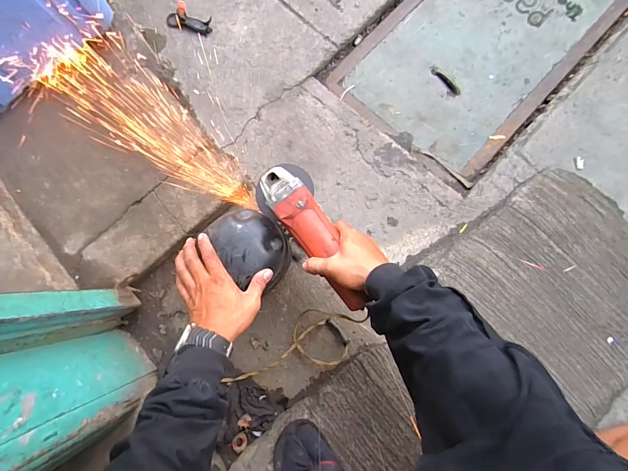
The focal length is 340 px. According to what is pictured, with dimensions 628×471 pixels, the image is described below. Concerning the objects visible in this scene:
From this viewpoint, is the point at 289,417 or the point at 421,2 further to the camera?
the point at 421,2

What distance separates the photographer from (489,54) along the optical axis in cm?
100.3

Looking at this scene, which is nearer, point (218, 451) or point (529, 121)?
point (218, 451)

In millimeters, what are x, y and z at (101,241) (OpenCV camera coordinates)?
(-434, 13, 697)

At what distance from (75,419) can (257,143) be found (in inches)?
27.23

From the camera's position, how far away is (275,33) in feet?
3.238

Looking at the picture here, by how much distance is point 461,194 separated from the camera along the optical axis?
34.59 inches

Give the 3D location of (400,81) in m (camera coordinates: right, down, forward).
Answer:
(0.249, -0.444, 0.985)

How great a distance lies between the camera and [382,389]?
2.084 ft

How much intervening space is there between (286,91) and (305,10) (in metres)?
0.275

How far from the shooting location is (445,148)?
937mm

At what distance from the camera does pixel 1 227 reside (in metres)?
0.642

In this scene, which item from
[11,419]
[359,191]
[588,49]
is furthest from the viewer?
[588,49]

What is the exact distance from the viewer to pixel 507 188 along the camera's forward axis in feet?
2.835

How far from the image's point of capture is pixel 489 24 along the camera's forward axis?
1021mm

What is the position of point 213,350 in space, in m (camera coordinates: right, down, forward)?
(-0.130, 0.149, 0.442)

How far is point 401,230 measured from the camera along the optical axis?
2.783 ft

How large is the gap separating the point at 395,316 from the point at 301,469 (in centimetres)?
35.5

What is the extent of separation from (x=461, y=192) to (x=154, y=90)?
76.8 centimetres

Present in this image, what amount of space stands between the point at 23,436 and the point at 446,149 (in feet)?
3.289

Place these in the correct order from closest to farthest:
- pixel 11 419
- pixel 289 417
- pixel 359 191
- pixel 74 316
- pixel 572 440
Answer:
pixel 572 440
pixel 11 419
pixel 74 316
pixel 289 417
pixel 359 191

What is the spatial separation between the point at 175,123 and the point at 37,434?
543 mm

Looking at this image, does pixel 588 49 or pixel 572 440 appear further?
pixel 588 49
